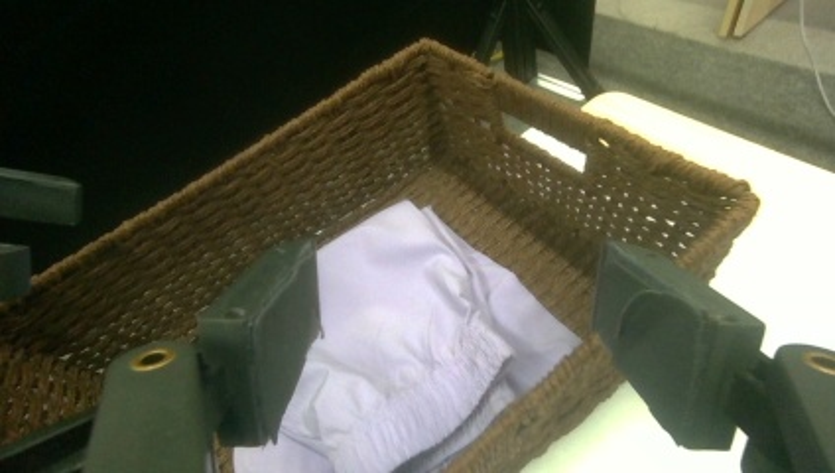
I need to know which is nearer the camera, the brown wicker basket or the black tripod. the brown wicker basket
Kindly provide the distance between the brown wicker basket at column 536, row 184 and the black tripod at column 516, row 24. 116 cm
